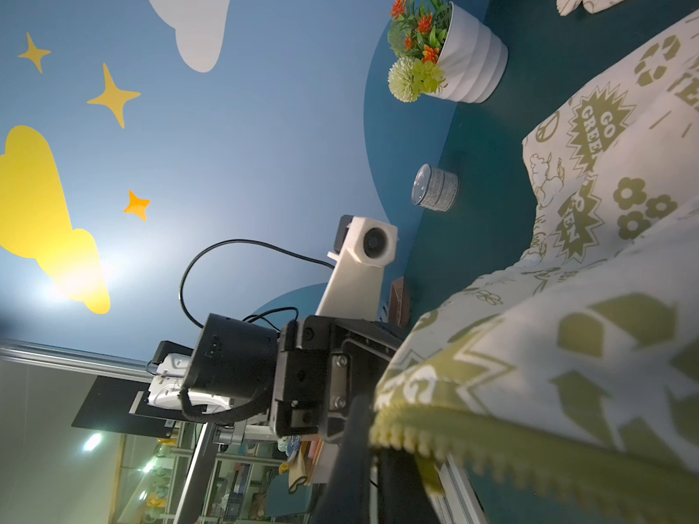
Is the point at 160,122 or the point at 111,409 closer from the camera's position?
the point at 160,122

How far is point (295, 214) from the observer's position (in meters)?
0.721

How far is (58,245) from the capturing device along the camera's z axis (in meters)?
0.696

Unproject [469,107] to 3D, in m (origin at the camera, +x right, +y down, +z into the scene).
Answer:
(0.241, -0.289, 0.554)

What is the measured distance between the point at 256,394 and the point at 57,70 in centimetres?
76.9

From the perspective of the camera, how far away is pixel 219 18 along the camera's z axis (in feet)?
1.934

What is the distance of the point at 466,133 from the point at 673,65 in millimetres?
381

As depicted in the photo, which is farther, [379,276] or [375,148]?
[375,148]

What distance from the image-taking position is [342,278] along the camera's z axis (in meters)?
0.214

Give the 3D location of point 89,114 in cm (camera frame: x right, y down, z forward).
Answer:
(-53.6, -28.7, 62.4)

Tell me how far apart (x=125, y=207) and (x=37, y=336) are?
1.219ft

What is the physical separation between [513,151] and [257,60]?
0.548 meters

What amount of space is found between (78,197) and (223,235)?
0.986 feet

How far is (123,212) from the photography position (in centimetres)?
68.6

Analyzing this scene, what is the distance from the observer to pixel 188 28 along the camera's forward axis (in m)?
0.591

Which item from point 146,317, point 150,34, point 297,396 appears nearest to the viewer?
point 297,396

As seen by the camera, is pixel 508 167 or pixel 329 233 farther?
pixel 329 233

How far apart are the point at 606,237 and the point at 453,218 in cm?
31.9

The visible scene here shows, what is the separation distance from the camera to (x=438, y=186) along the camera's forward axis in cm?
52.1

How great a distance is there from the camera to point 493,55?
0.440 meters

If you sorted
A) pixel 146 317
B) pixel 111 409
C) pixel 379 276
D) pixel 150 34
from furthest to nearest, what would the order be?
pixel 111 409 → pixel 146 317 → pixel 150 34 → pixel 379 276

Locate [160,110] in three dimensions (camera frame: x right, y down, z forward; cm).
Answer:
(-39.9, -30.4, 63.1)

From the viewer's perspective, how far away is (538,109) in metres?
0.359
